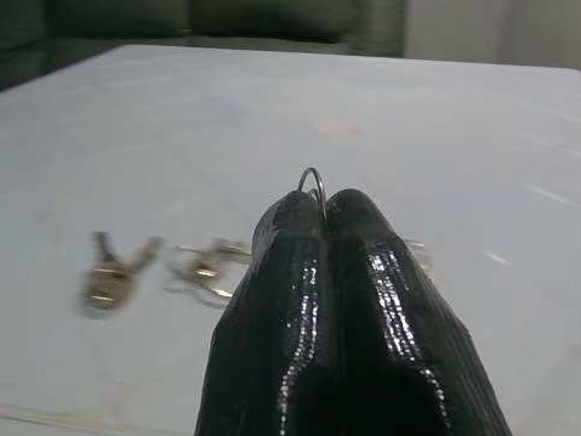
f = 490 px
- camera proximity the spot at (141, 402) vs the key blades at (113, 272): The spot at (141, 402).
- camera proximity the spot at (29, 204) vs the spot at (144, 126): The spot at (29, 204).
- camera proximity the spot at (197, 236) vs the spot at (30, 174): The spot at (197, 236).
